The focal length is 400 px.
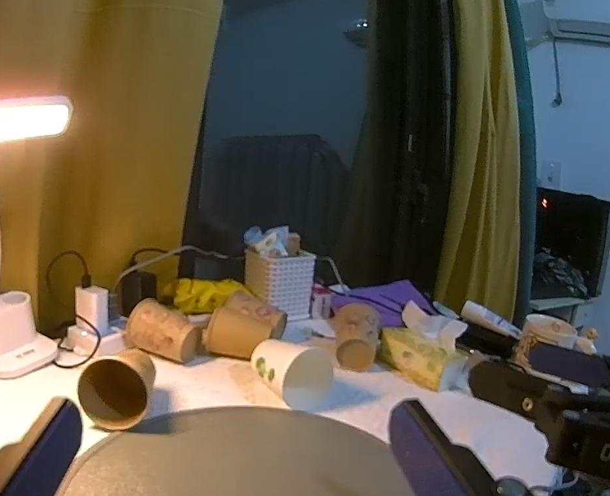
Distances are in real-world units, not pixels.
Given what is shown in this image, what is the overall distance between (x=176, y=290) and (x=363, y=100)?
1.007 meters

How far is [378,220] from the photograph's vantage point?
137.9cm

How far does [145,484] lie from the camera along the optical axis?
0.865 feet

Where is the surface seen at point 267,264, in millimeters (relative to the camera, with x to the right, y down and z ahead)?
(-63, 27, 669)

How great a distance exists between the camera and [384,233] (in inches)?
54.12

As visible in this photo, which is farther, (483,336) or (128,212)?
(483,336)

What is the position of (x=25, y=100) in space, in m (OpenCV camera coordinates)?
(-0.250, -0.149, 0.291)

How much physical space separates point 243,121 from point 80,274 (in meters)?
0.612

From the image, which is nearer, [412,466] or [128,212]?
[412,466]

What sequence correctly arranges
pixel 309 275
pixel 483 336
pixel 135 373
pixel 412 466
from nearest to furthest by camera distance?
pixel 412 466 < pixel 135 373 < pixel 483 336 < pixel 309 275

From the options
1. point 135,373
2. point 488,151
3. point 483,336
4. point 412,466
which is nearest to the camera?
point 412,466

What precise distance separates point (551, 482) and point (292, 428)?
0.306 meters

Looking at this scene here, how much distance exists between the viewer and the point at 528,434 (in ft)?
1.368

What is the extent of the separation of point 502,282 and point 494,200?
0.909 feet

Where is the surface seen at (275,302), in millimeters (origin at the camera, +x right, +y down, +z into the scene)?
(-51, 94, 686)

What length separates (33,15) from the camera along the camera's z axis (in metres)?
0.304

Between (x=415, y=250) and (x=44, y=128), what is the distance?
1.189m

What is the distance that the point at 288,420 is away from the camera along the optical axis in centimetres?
39.9

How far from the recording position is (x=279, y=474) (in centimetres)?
30.9

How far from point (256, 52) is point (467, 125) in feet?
2.303

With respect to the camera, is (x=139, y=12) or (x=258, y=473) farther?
(x=139, y=12)

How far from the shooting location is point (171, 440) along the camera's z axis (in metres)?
0.330

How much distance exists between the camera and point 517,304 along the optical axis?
1.291 meters
